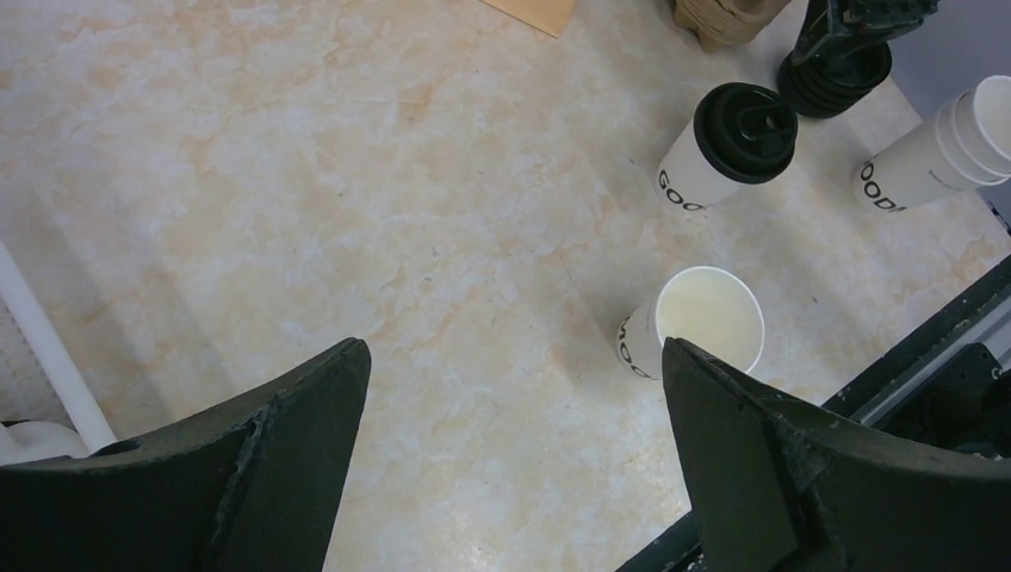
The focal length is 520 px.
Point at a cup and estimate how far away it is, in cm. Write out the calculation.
Pixel: (731, 149)
Edge pixels: (694, 210), (771, 92)
Size in pixels = sqrt((771 - 694)^2 + (210 - 92)^2) = 141 px
Actual size: about 12.0 cm
Distance = focal length * actual size / size in pixels = 520 * 12.0 / 141 = 44.3 cm
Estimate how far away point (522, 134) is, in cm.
51.0
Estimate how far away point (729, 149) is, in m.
0.41
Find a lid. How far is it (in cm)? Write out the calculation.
Pixel: (745, 119)
Edge pixels: (695, 134), (795, 134)
Size in pixels = 795 - 695 = 100 px
Actual size: about 8.2 cm
Distance = focal length * actual size / size in pixels = 520 * 8.2 / 100 = 42.6 cm
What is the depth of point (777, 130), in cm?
41.5
